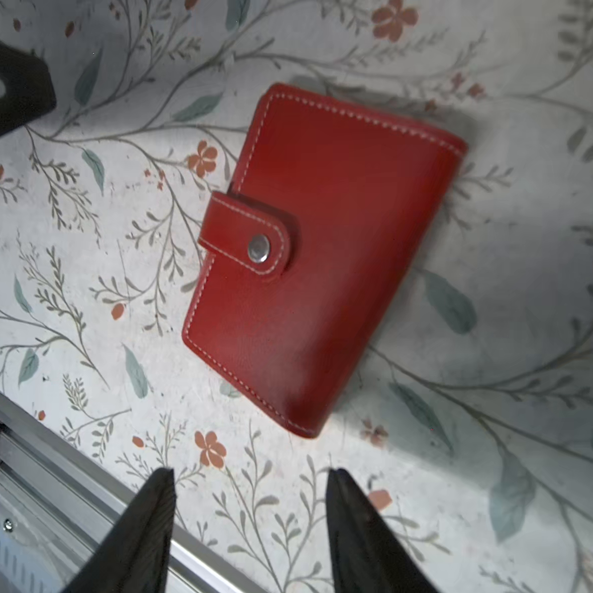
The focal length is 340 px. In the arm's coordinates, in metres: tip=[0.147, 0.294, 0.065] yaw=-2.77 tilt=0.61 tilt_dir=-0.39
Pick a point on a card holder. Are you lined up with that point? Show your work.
Card holder: at (323, 250)
Spot straight below the gripper: (293, 443)
Offset right in the picture ~ 0.010 m
Offset up in the picture ~ 0.064 m
Picture right, in the arm's axes = (cos(yaw), sin(yaw)) = (cos(-2.77), sin(-2.77)) = (-0.932, -0.363)
Picture up, in the arm's axes = (-sin(yaw), cos(yaw)) = (0.363, -0.932)
Move = offset right * picture right + offset up * picture up = 0.010 * (-0.932, -0.363) + 0.064 * (0.363, -0.932) = (0.014, -0.063) m
Target = tip + move = (0.147, 0.294) + (0.014, -0.063) = (0.161, 0.231) m
Distance to move = sqrt(0.014**2 + (-0.063)**2) = 0.065 m
Lined up (within 0.02 m)? 0.065 >= 0.02, so no
